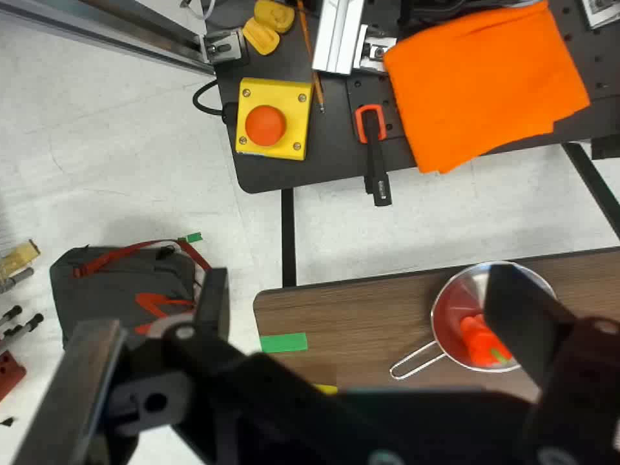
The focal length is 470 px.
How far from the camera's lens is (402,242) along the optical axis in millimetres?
1305

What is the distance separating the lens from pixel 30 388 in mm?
1584

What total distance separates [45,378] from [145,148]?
0.90 metres

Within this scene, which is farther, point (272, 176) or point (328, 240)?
point (328, 240)

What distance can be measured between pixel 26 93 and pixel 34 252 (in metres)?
0.48

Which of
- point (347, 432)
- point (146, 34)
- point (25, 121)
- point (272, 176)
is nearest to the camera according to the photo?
point (347, 432)

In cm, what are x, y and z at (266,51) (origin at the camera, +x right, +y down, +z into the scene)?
(-4.8, -19.9, 52.0)

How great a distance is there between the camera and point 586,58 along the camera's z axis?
1.610 ft

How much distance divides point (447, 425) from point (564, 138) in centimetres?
50.5

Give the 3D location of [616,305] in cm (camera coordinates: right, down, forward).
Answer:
(35.1, 8.4, 57.3)

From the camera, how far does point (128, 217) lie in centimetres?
137.6

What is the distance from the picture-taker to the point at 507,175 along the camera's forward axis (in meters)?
1.24

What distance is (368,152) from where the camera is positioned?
53.1cm

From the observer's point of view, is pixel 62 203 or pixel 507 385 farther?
pixel 62 203

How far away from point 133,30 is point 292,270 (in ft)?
2.51

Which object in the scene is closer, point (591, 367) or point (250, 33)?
point (591, 367)

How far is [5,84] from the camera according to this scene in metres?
1.29

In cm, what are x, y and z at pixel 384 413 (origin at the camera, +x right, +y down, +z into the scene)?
(1.4, 3.4, 9.0)

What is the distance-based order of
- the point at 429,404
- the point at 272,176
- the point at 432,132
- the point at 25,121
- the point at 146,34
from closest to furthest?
1. the point at 429,404
2. the point at 146,34
3. the point at 432,132
4. the point at 272,176
5. the point at 25,121

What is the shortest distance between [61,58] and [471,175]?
1.15m

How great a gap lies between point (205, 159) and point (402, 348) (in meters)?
0.88

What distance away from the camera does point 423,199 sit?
127.1cm

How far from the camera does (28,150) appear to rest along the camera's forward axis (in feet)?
4.40
